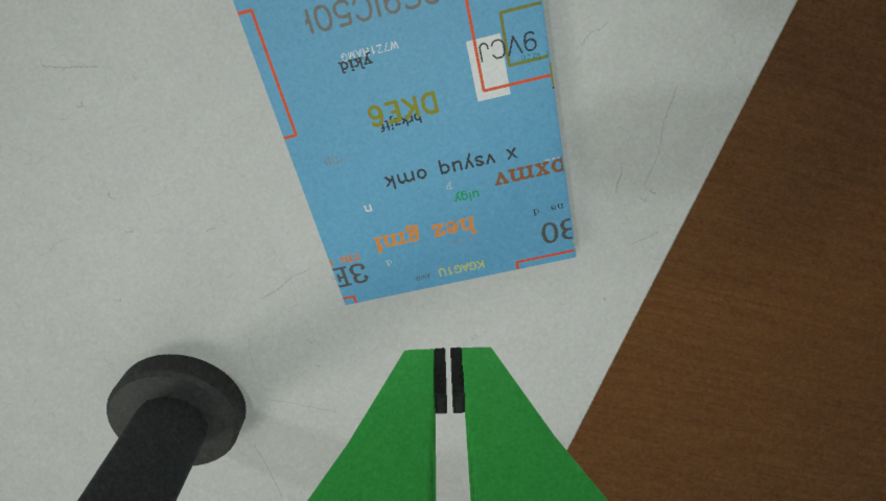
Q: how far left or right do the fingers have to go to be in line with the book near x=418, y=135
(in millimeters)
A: left: 12 mm
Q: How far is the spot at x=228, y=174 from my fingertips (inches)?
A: 10.2 in
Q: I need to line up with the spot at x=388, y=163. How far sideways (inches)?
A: left: 1.1 in
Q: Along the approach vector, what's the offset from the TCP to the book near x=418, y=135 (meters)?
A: 0.214 m
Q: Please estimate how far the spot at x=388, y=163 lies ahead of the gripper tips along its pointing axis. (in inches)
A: 8.4 in
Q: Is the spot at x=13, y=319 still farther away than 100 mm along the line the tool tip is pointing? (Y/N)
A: Y
